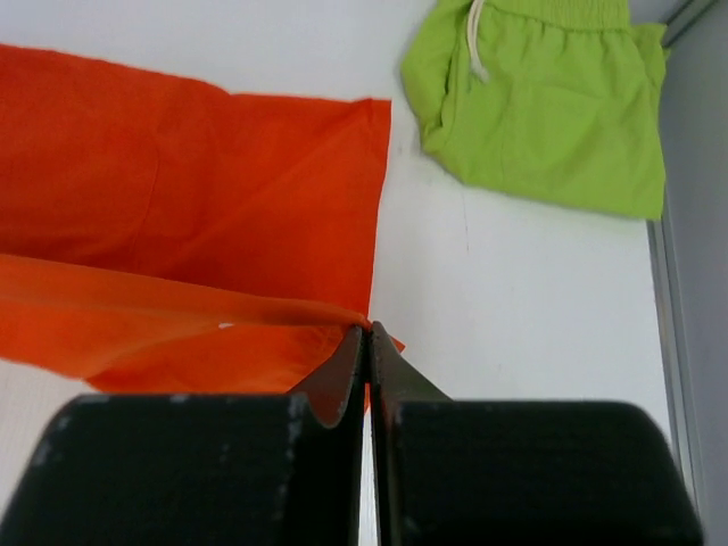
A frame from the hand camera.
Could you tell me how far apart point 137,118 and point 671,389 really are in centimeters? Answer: Around 59.7 centimetres, point to point.
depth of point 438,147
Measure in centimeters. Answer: Somewhere near 44.1 centimetres.
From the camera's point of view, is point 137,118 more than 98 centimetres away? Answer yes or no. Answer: no
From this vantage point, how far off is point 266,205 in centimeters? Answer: It's about 41.3 centimetres away.
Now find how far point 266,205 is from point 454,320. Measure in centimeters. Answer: Somewhere around 20.8 centimetres.
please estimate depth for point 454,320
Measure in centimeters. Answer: Maybe 42.9 centimetres.
